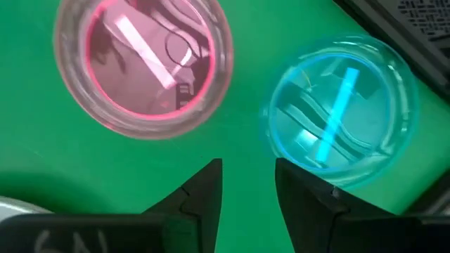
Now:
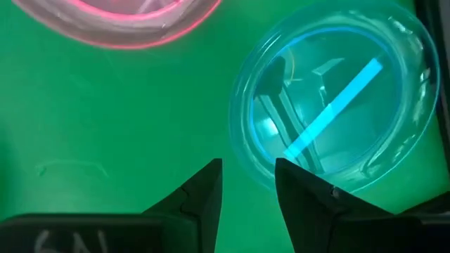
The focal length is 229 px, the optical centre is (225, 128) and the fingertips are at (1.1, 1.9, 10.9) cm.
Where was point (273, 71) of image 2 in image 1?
[288, 88]
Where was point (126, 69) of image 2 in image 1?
[186, 144]
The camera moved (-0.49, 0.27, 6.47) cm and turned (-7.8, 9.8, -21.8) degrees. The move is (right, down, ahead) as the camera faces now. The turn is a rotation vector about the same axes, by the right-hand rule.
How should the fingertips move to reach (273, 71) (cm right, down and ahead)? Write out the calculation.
Same point in image 1: (288, 88)
Lens distortion: small
Without the rotation = (288, 88) rotated by (7.8, -9.8, 21.8) degrees = (265, 77)
Disparity in x = 265 - 273 = -8 px, too small to triangulate
Depth ≈ 17.7 cm
Right of the camera = (x - centre x) × depth / focal length = (273 - 225) × 17.7 / 229 = 3.7 cm
Down from the camera = (y - centre y) × depth / focal length = (71 - 128) × 17.7 / 229 = -4.4 cm
From the fingertips = (right, down, depth) - fingertips = (3.7, -4.4, 17.7) - (1.1, 1.9, 10.9) = (2.6, -6.3, 6.8) cm
Between the fingers? no
